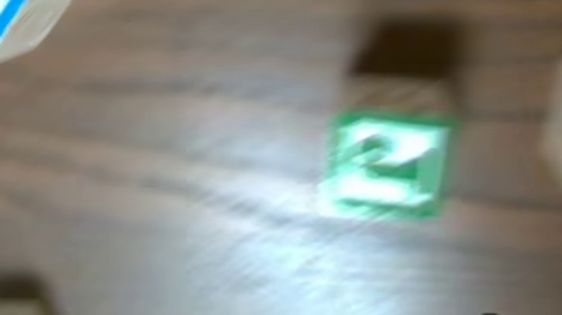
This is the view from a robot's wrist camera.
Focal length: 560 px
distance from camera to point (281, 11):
6.5 inches.
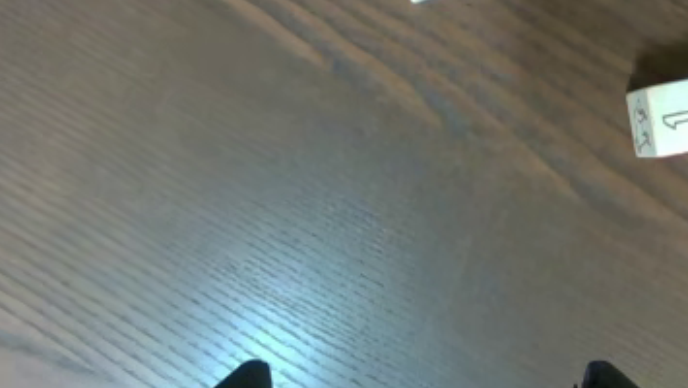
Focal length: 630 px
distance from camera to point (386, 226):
11.8 inches.
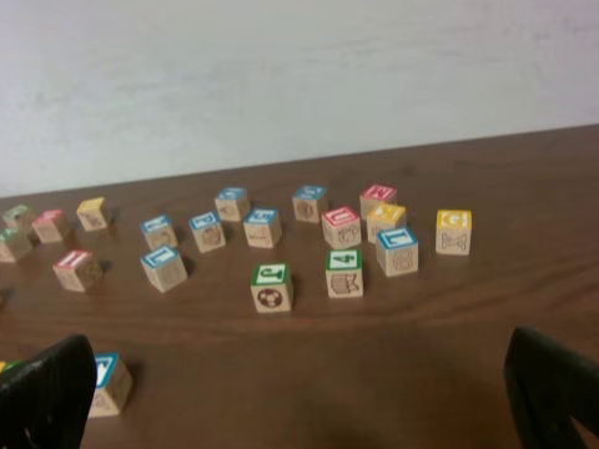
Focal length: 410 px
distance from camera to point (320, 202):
17.7 inches.
